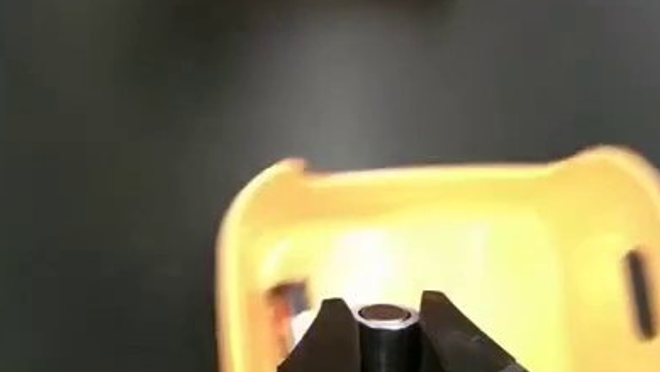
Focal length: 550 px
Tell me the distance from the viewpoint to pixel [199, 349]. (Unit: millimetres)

213 mm

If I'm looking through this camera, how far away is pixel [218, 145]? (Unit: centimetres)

24 cm

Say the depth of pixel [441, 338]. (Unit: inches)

3 in

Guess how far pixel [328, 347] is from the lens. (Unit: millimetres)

79 mm

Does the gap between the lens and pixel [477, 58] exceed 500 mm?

no

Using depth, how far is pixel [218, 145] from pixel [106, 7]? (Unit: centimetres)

8 cm

